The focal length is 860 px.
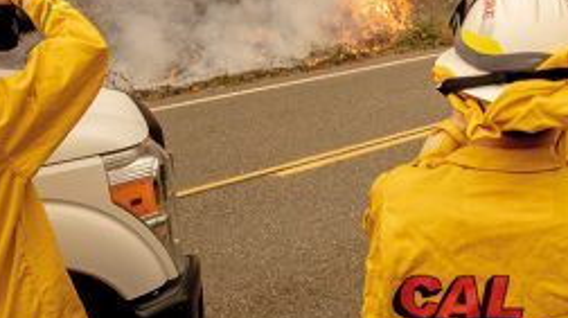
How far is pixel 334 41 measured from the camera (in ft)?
42.6

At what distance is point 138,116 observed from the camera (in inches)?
138

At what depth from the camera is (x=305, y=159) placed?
761 centimetres

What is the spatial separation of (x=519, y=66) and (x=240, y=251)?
4251 millimetres

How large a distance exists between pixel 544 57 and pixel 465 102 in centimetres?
19

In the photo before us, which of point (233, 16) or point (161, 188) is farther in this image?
point (233, 16)

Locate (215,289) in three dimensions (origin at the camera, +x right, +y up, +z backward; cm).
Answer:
(-39, -77, -527)

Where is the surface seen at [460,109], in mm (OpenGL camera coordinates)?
(368, 103, -1757)

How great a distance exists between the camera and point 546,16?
1.68 metres

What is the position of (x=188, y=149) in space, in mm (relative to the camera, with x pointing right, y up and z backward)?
(-846, 89, -8017)

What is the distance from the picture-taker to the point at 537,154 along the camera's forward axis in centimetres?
172

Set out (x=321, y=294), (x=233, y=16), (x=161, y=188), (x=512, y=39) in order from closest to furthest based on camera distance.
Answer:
(x=512, y=39) → (x=161, y=188) → (x=321, y=294) → (x=233, y=16)

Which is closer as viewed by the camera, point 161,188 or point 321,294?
point 161,188

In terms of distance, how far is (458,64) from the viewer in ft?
5.82

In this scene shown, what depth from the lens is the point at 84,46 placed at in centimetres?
245

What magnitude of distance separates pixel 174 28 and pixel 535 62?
10.8 m

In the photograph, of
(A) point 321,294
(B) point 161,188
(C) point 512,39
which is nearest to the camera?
(C) point 512,39

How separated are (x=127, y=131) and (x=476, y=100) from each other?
5.95 ft

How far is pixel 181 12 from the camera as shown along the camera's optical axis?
1259 cm

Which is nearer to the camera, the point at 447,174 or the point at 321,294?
the point at 447,174

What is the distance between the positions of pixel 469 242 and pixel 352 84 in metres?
8.88

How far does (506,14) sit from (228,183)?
5.45 m

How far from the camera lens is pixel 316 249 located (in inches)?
226
